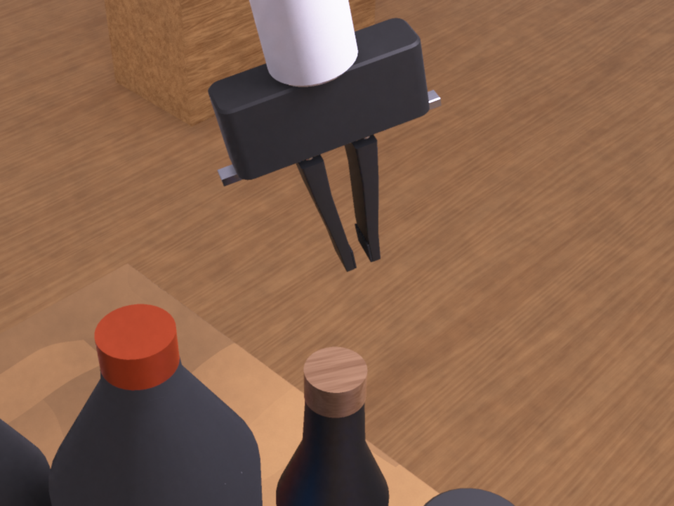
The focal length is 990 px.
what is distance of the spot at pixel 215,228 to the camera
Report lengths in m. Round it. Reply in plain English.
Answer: The spot at pixel 215,228 sits 2.2 m from the camera.
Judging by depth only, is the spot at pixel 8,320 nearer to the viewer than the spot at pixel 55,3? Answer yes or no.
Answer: yes
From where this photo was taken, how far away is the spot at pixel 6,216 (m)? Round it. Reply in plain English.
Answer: By my estimate, the spot at pixel 6,216 is 2.2 m from the camera.
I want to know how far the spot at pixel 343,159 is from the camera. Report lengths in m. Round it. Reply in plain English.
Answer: In camera coordinates, the spot at pixel 343,159 has a depth of 2.4 m.
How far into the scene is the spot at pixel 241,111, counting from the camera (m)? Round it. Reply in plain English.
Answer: The spot at pixel 241,111 sits 0.5 m from the camera.
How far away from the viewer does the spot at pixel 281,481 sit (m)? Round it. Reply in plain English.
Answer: The distance from the camera to the spot at pixel 281,481 comes out to 0.5 m.
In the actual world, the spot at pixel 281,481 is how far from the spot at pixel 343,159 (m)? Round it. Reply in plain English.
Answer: The 3D distance between the spot at pixel 281,481 and the spot at pixel 343,159 comes to 1.9 m.
